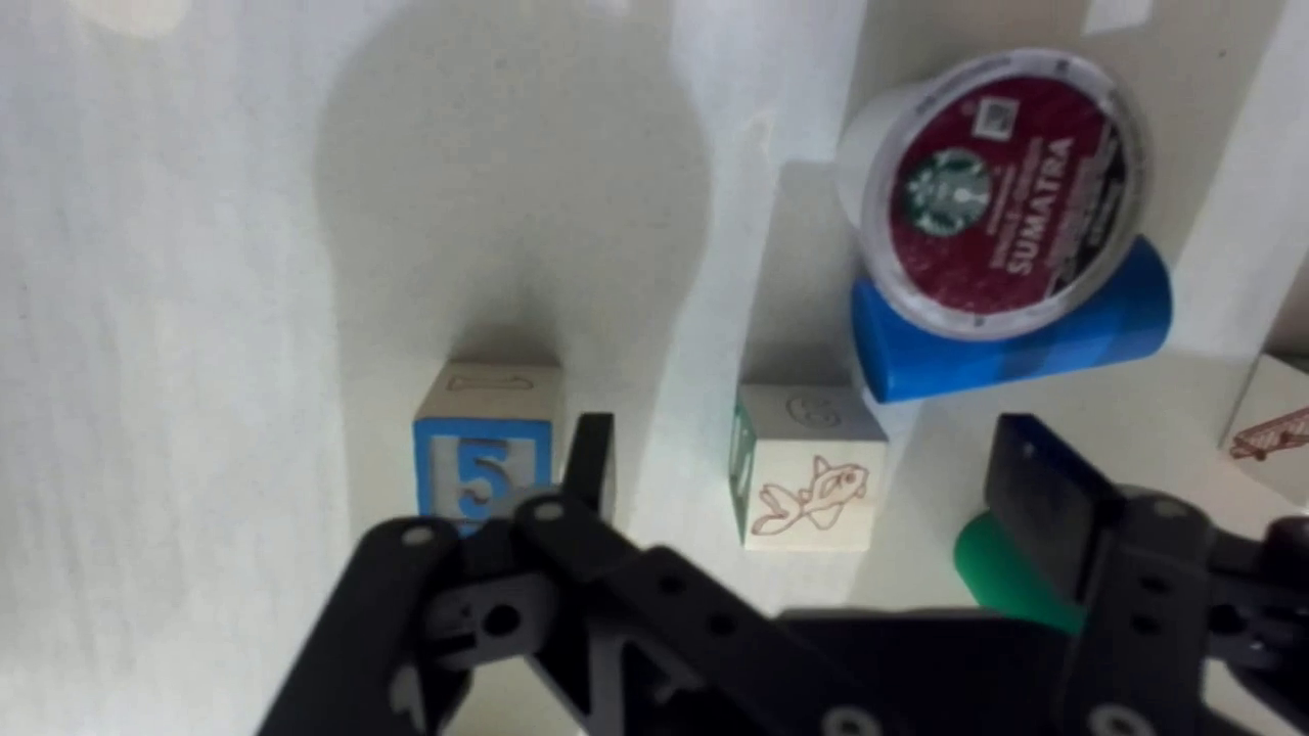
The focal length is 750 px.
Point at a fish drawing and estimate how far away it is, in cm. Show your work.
Pixel: (813, 490)
Endpoints: (760, 497), (865, 488)
Size in the image = sqrt((865 - 760)^2 + (497 - 488)^2) = 105 px
Actual size: about 2.4 cm
Distance from the camera = focal length * actual size / size in the image = 750 * 2.4 / 105 = 17.1 cm
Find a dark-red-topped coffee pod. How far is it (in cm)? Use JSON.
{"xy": [1011, 194], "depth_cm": 12.7}
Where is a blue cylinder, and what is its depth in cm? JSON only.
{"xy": [1084, 327], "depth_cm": 15.3}
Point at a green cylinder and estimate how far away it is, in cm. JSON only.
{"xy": [1006, 572], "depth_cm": 19.0}
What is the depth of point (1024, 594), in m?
0.181
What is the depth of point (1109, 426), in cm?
19.8
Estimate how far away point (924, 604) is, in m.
0.220
